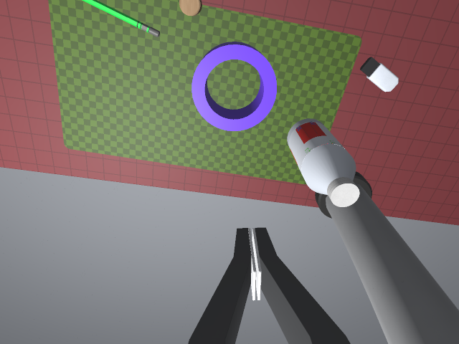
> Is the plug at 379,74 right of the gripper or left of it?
right
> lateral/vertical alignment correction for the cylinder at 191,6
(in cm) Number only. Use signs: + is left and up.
[5.0, 11.3]
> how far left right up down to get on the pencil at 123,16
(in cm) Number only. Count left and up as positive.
[13.8, 10.3]
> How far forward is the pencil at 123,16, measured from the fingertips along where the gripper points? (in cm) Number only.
31.3
